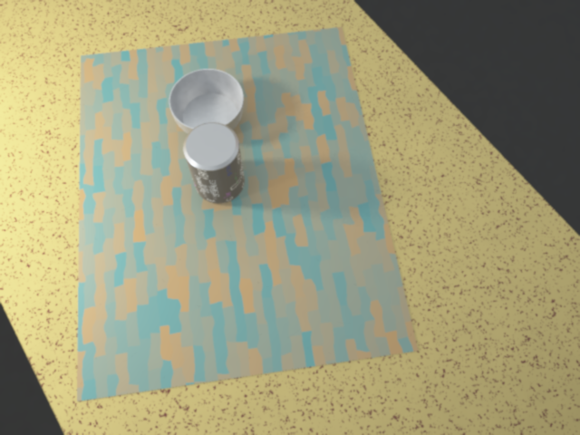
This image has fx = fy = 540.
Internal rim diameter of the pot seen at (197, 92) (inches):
4
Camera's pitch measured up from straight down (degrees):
24
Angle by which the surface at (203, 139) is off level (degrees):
0
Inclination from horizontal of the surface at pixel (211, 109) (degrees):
0
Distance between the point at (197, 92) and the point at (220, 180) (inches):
8
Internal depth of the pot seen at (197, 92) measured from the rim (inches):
2
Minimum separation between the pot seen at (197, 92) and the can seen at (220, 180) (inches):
1
